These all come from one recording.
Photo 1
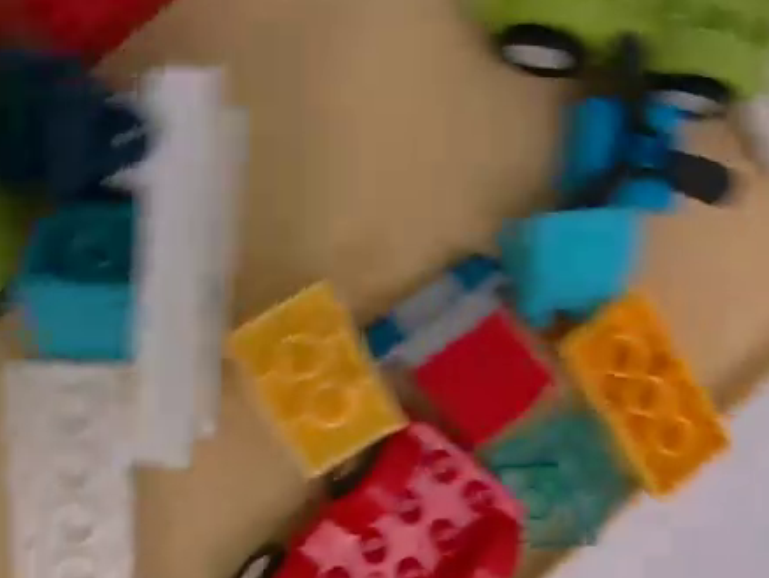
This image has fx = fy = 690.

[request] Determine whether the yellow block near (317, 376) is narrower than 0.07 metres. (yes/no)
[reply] Yes.
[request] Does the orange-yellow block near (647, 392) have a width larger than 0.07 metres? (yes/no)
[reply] No.
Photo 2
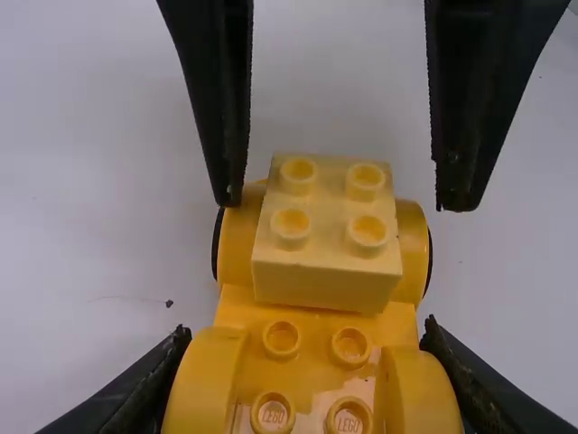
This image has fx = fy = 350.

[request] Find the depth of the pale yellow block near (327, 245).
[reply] 0.080 metres.
